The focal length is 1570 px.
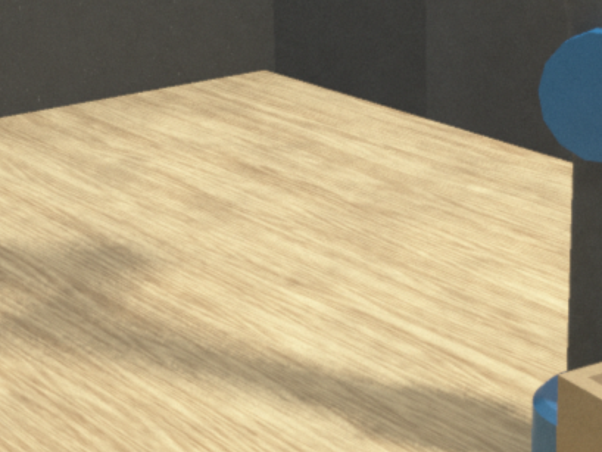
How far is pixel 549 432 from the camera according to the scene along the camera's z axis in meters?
0.680

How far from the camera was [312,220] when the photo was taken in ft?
3.430

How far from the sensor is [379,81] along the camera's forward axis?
1.777 m

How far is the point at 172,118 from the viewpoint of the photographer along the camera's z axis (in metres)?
1.304

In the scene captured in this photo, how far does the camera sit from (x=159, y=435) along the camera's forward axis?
749 millimetres

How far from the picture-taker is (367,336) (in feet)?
2.805
